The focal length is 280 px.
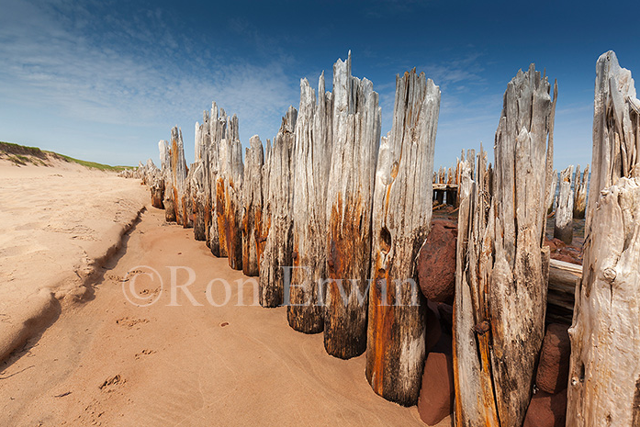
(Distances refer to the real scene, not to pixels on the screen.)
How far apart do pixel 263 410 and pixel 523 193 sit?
252 cm

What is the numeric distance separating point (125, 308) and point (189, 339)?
123 cm

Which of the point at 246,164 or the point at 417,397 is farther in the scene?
the point at 246,164

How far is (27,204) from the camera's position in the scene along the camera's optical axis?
6811 mm

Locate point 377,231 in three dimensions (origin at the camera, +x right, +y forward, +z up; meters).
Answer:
(0.50, 2.46, -0.16)

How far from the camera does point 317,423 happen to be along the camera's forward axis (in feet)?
7.36

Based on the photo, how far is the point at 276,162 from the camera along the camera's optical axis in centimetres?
389

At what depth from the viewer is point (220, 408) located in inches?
92.6

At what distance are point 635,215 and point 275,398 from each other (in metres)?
2.68

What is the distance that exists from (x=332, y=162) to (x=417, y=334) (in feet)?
5.70

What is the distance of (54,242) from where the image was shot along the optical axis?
14.4 feet

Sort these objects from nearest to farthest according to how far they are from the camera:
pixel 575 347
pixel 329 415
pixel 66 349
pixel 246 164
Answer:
1. pixel 575 347
2. pixel 329 415
3. pixel 66 349
4. pixel 246 164

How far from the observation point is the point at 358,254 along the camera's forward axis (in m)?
2.71

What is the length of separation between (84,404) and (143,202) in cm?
964

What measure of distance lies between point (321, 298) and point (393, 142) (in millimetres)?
1928

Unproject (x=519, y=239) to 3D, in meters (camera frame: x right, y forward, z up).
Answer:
(1.20, 1.70, -0.15)

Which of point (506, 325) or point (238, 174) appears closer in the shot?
point (506, 325)

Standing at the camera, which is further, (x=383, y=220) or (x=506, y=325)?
(x=383, y=220)

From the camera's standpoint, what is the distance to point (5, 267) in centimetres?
351

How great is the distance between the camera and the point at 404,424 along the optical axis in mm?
2200

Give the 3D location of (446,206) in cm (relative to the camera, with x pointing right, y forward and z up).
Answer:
(795, 1775, 47)

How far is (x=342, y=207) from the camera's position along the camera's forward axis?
2766 mm

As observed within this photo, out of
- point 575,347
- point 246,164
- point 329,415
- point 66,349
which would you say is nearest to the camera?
point 575,347
